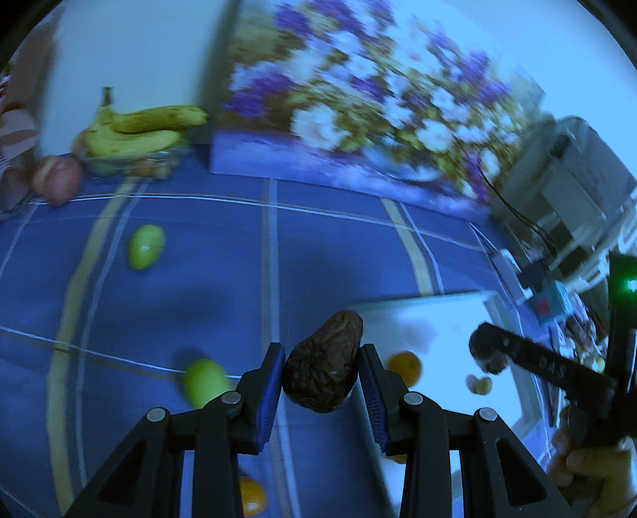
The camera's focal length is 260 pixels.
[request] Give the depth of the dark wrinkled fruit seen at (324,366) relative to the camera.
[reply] 93 mm
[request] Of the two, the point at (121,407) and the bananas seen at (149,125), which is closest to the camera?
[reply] the point at (121,407)
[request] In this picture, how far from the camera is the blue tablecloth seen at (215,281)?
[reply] 245 mm
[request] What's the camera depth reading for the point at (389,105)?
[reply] 327 mm
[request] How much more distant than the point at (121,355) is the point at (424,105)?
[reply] 162 mm
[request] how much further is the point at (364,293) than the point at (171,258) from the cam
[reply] 44 mm
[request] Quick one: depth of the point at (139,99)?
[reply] 286 mm
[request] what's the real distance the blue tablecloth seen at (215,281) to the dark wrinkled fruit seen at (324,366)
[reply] 187 mm
